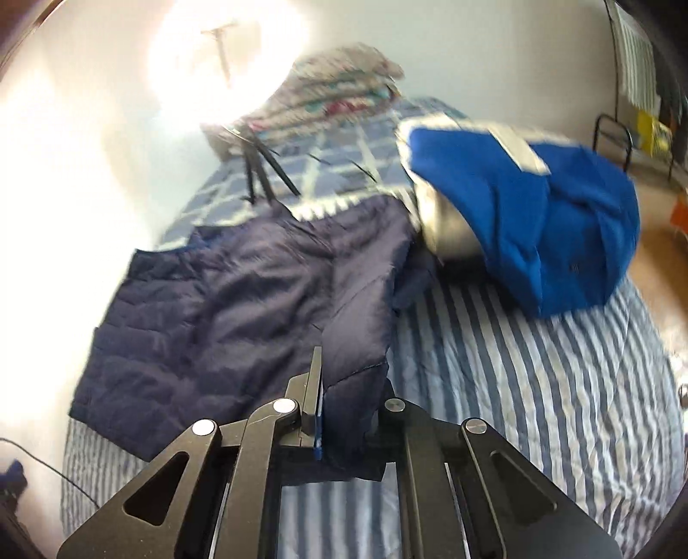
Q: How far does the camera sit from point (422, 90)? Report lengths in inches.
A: 43.7 inches
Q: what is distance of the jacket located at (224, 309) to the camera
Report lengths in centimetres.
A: 29.2 centimetres
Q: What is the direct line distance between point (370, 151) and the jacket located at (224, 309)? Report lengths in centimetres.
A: 54.4 centimetres
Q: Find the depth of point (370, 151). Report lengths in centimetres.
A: 62.2 centimetres
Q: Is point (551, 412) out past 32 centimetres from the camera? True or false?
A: false
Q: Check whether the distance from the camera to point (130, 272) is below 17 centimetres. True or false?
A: false
